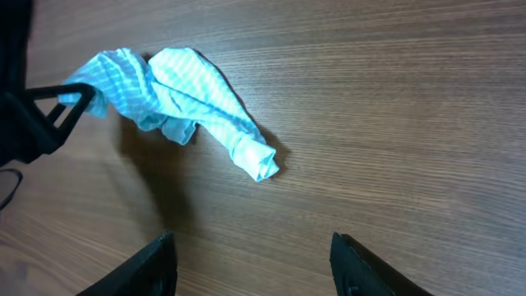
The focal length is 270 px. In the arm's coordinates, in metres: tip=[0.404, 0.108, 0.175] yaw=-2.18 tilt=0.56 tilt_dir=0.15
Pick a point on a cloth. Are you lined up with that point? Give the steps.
Cloth: pixel (170, 93)
Going straight down, the gripper lands at: (335, 178)
Error right in the picture ≈ -0.188 m
Error up in the picture ≈ 0.092 m
Picture right, in the arm's axes = (cos(yaw), sin(yaw)) = (cos(-2.18), sin(-2.18)) = (-0.572, -0.820)
Picture up, in the arm's axes = (-sin(yaw), cos(yaw)) = (0.820, -0.572)
Move = error right * picture right + error up * picture up = -0.188 * (-0.572, -0.820) + 0.092 * (0.820, -0.572) = (0.183, 0.102) m
Target = tip + move = (0.404, 0.108) + (0.183, 0.102) = (0.587, 0.210) m
Distance to move = sqrt(0.183^2 + 0.102^2) = 0.210 m
Lined up (within 0.02 m)? 0.210 >= 0.02, so no
